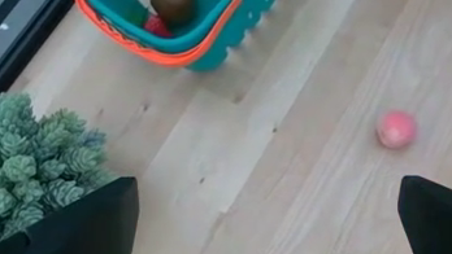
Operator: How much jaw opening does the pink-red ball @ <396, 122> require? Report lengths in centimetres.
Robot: Around 3.2 cm.
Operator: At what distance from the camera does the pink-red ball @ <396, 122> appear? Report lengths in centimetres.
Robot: Around 36.0 cm.
